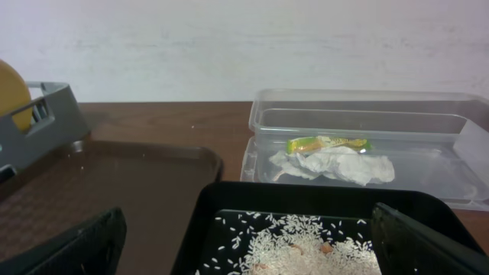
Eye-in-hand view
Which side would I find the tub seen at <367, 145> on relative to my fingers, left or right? right
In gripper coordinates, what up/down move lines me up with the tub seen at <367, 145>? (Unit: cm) down by 10.0 centimetres
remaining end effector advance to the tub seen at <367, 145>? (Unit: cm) 27.0 centimetres
